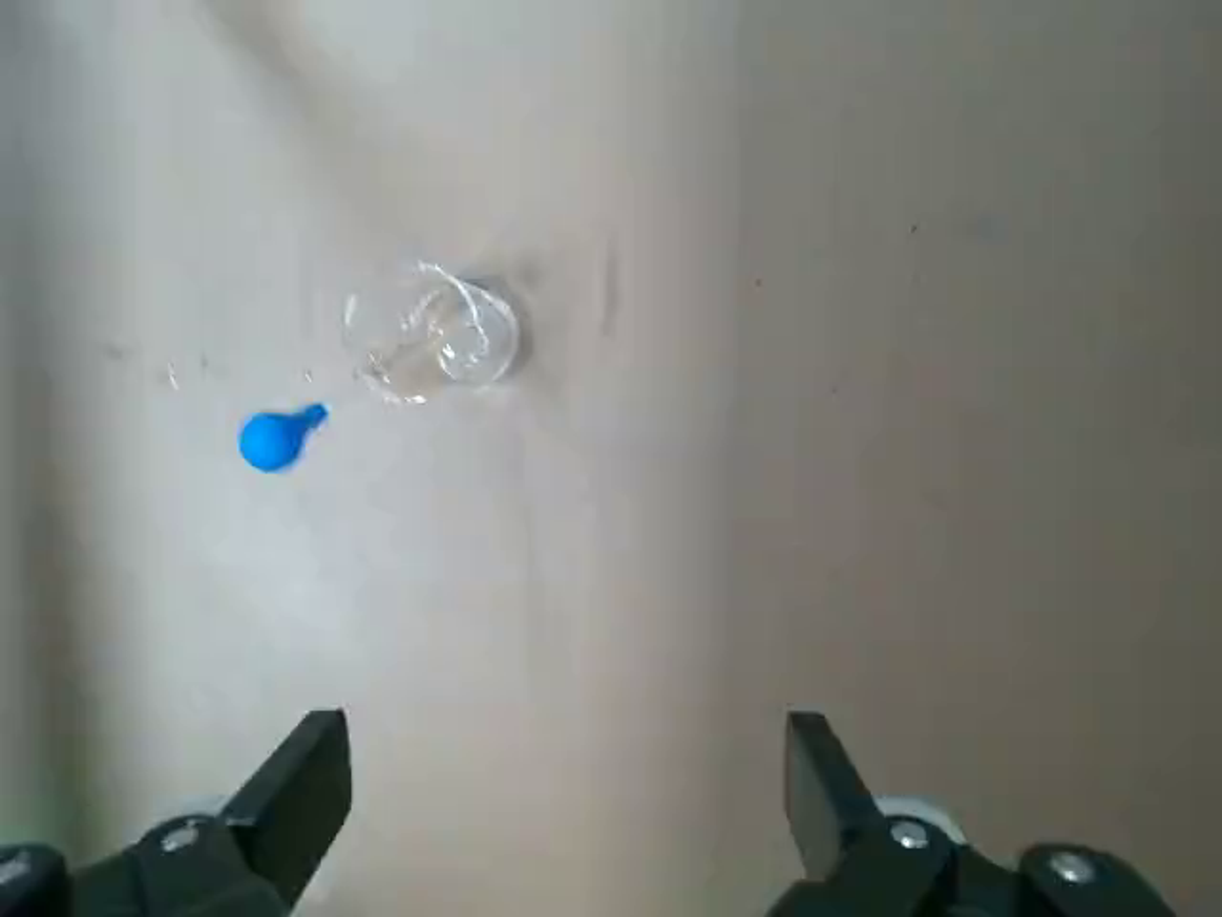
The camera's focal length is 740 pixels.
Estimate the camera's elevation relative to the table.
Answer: It's 587 mm up.
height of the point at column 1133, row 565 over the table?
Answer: Its height is 0 mm.
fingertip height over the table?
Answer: I'd estimate 441 mm.
